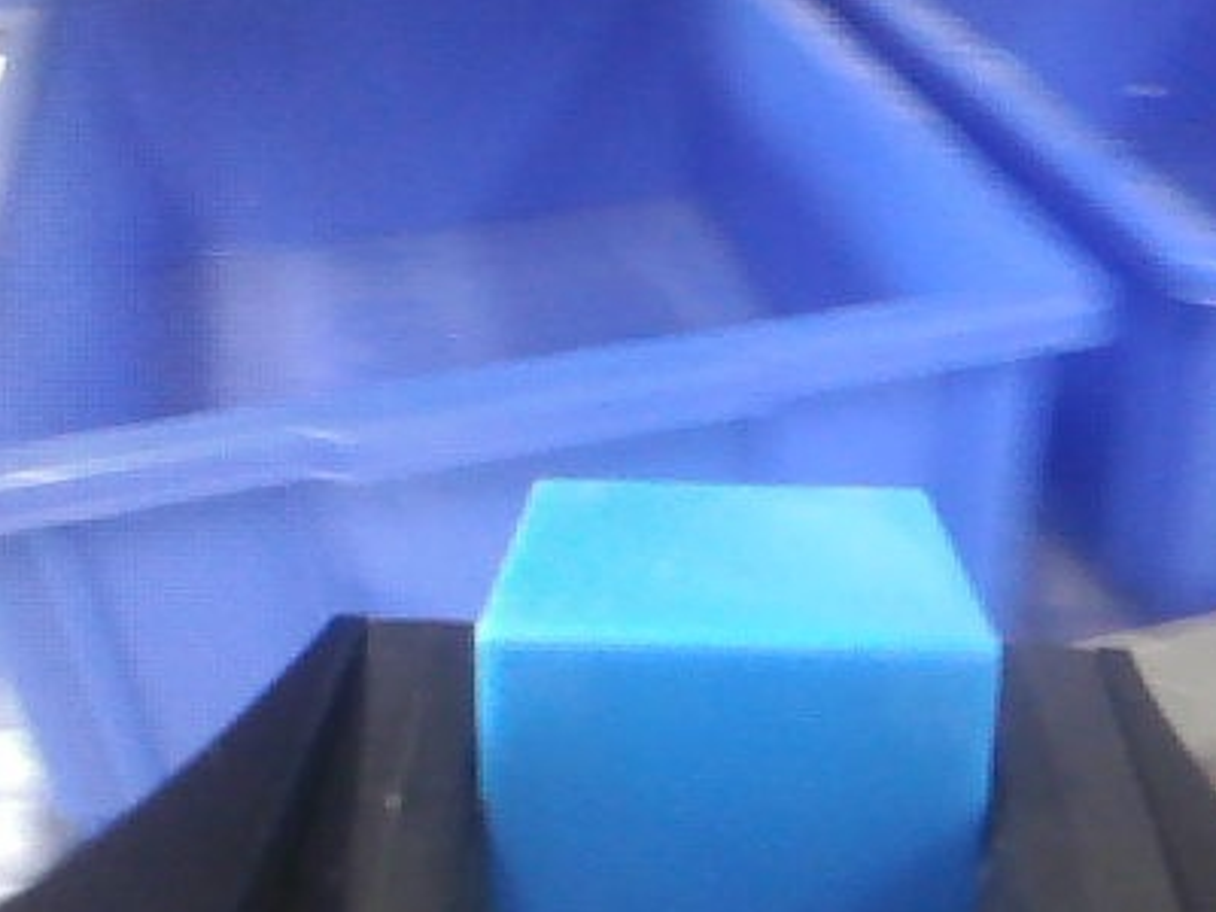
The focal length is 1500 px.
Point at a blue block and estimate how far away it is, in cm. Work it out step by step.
Position in the image: (740, 682)
Endpoints: (481, 777), (986, 788)
Size in pixels = √((986 − 481)² + (788 − 777)²) = 505 px
True size ≈ 3.4 cm
Distance from the camera = focal length × true size / size in pixels = 1500 × 3.4 / 505 = 10.1 cm
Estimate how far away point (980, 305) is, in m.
0.46
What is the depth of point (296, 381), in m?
0.73
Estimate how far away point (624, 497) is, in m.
0.13
